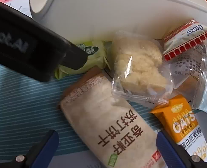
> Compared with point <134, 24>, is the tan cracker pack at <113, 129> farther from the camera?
nope
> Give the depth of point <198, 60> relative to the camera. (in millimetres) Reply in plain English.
The camera sees point <198, 60> at a depth of 118 mm.
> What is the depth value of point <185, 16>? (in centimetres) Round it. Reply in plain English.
In camera coordinates, point <185, 16> has a depth of 12 cm.
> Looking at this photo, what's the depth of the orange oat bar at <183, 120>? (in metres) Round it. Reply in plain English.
The depth of the orange oat bar at <183, 120> is 0.11 m.
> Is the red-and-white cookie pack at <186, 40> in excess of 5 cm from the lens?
yep
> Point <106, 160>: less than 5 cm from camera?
nope
